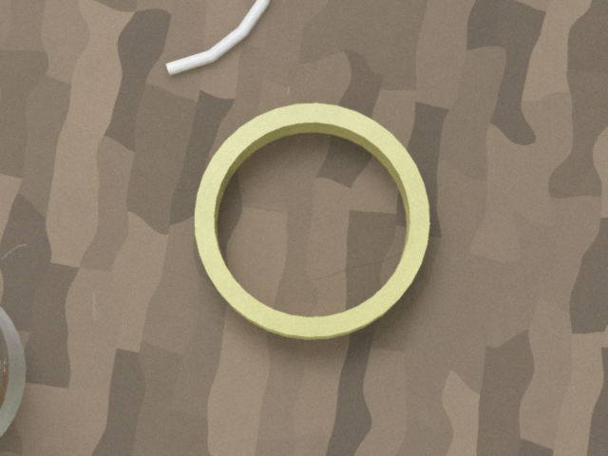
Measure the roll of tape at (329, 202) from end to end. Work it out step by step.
True span ≈ 9.1 cm
Edges: (229, 303), (395, 137)
Span in pixels = √((395 − 229)² + (303 − 137)²) = 235 px
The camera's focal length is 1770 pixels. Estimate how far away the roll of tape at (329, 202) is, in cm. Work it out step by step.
Distance from the camera = focal length × true span ÷ span in pixels = 1770 × 9.1 ÷ 235 = 68.5 cm
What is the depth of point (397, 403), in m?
0.700
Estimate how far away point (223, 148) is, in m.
0.687
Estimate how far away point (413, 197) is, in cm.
68.5
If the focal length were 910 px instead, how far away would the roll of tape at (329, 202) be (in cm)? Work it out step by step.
Distance from the camera = focal length × true span ÷ span in pixels = 910 × 9.1 ÷ 235 = 35.2 cm
